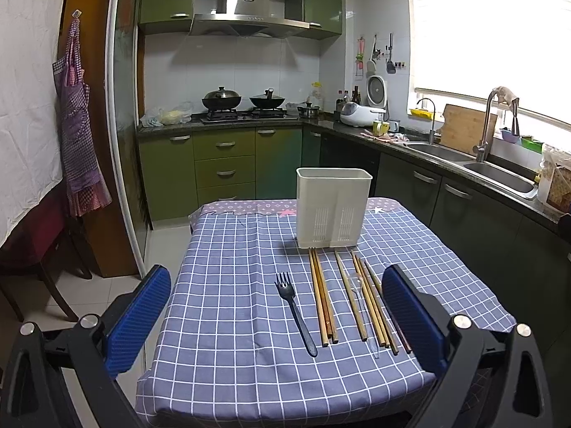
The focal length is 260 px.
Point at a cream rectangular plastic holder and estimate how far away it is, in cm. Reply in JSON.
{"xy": [332, 197], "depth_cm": 47.8}
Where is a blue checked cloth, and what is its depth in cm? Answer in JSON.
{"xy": [232, 366], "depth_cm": 27.0}
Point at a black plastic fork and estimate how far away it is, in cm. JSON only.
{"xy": [285, 289], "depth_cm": 41.1}
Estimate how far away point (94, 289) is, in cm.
121.1
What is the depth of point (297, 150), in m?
2.068
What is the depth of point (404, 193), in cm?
112.9
